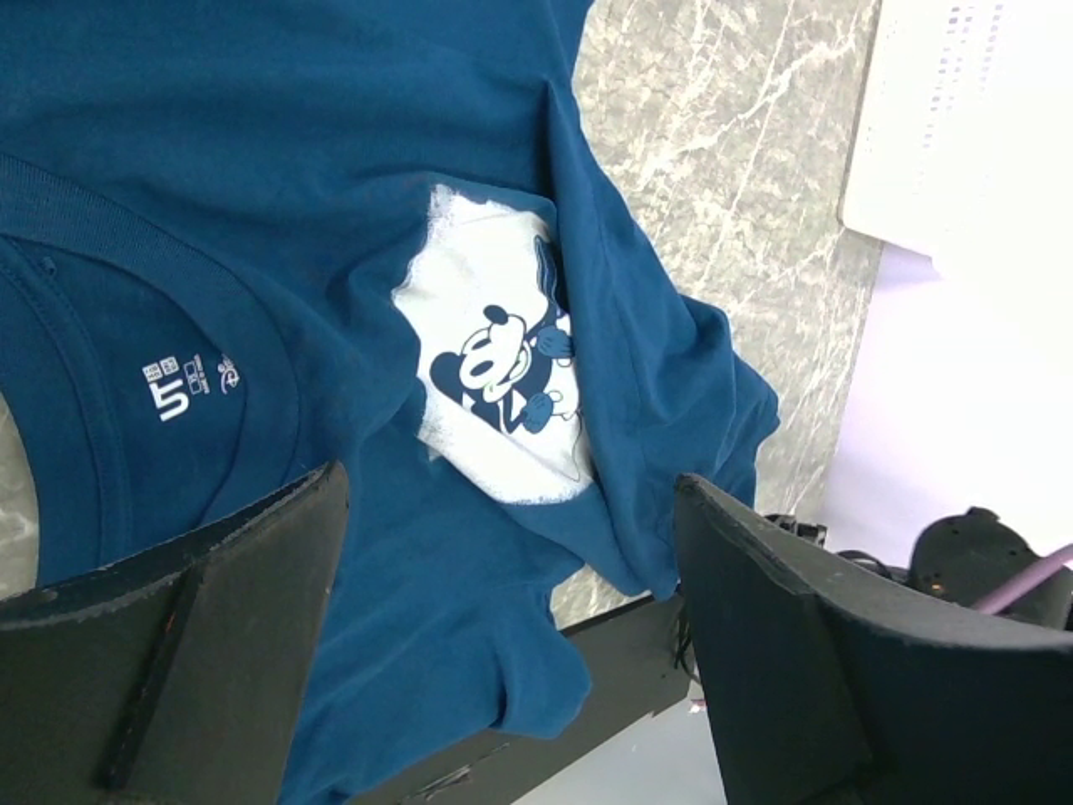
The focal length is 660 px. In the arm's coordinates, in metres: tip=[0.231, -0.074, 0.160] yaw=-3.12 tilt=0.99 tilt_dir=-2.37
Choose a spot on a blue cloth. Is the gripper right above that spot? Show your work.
Blue cloth: at (311, 233)
Where the gripper would land: (226, 378)
Error right in the picture ≈ 0.036 m
Error up in the picture ≈ 0.052 m
Picture right, in the arm's axes = (cos(yaw), sin(yaw)) = (cos(-3.12), sin(-3.12)) = (-1.000, -0.022)
Picture up, in the arm's axes = (-sin(yaw), cos(yaw)) = (0.022, -1.000)
Move = error right · picture right + error up · picture up = 0.036 · (-1.000, -0.022) + 0.052 · (0.022, -1.000) = (-0.035, -0.053) m
Goal = tip + move = (0.231, -0.074) + (-0.035, -0.053) = (0.196, -0.127) m
Distance to move = √((-0.035)² + (-0.053)²) = 0.064 m
Lined up (within 0.02 m)? 0.064 ≥ 0.02, so no
